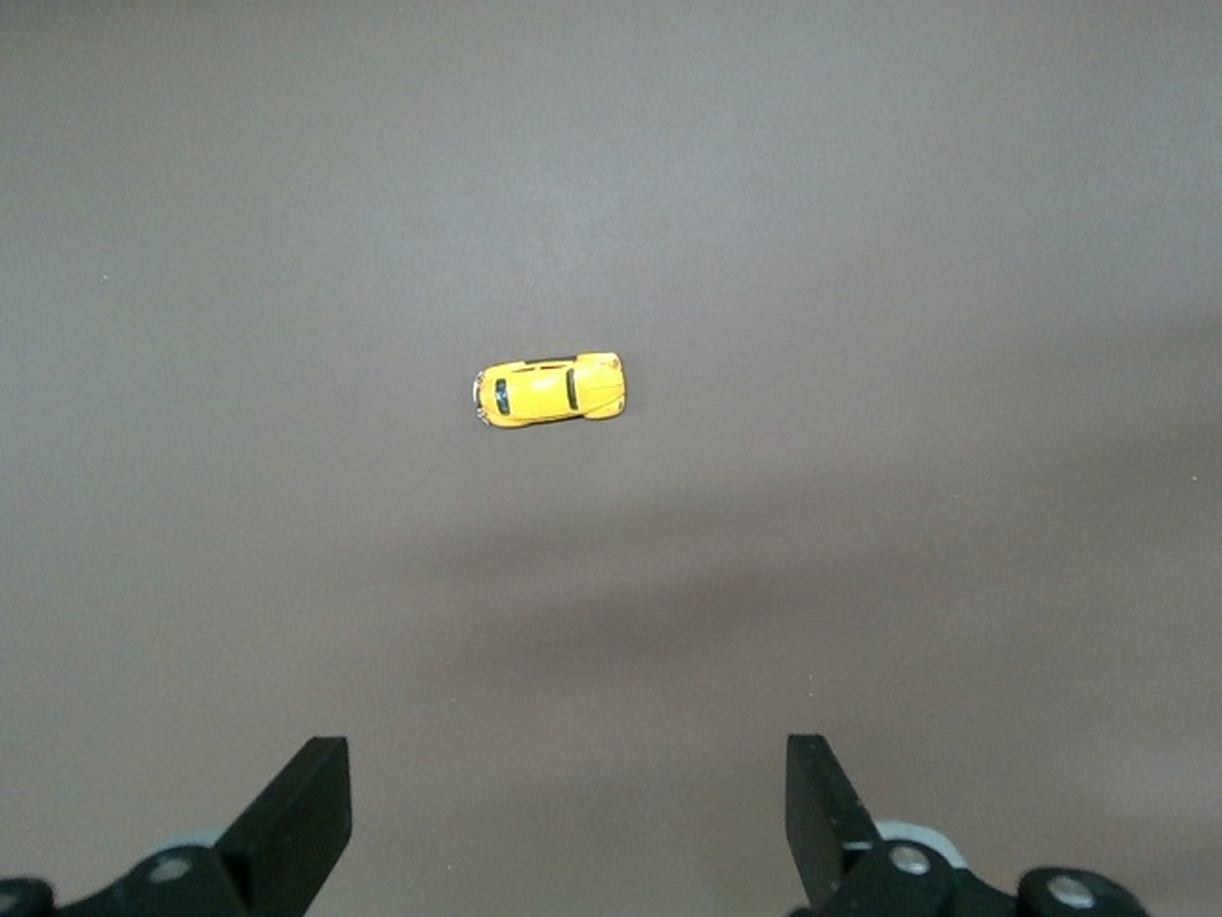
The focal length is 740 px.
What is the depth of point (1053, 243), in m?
0.545
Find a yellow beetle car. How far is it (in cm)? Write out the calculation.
Position in the image: (524, 392)
Endpoints: (474, 398), (626, 383)
Size in pixels = √((626 − 474)² + (398 − 383)²) = 153 px
Actual size ≈ 11.1 cm
Depth = focal length × actual size / size in pixels = 740 × 11.1 / 153 = 53.7 cm
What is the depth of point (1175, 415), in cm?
56.9
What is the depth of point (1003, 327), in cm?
55.5
